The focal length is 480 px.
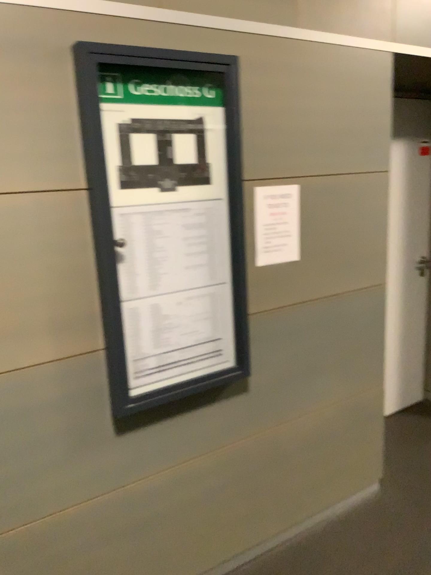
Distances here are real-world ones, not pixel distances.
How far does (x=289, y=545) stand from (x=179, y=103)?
1877mm

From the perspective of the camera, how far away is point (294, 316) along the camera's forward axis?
1.96 meters

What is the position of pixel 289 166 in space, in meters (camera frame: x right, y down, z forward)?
(0.28, -0.44, 1.83)

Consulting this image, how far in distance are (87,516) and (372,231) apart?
1.60m

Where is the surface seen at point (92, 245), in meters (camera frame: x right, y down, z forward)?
(-0.37, -0.11, 1.47)

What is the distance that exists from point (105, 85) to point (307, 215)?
92cm

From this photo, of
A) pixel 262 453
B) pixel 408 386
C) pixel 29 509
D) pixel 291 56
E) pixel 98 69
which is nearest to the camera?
pixel 98 69

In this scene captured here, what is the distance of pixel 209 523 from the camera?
189 cm

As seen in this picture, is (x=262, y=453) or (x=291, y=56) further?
(x=262, y=453)

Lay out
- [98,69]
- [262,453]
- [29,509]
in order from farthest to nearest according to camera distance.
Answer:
1. [262,453]
2. [29,509]
3. [98,69]

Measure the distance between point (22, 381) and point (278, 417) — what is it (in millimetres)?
1049

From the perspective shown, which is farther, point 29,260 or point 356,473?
point 356,473

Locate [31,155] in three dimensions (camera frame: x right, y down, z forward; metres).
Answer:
(-0.51, -0.35, 1.34)

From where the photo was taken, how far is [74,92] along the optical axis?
1374 millimetres

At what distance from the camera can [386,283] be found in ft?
7.40

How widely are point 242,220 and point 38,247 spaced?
69cm

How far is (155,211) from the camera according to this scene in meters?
1.57

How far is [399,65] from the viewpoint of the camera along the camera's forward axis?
2.62 metres

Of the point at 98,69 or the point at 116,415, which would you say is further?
the point at 116,415

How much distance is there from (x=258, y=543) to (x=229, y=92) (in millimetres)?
1804

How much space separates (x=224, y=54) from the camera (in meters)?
1.59

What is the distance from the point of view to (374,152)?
2.07 metres

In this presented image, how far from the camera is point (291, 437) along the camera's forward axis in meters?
2.06
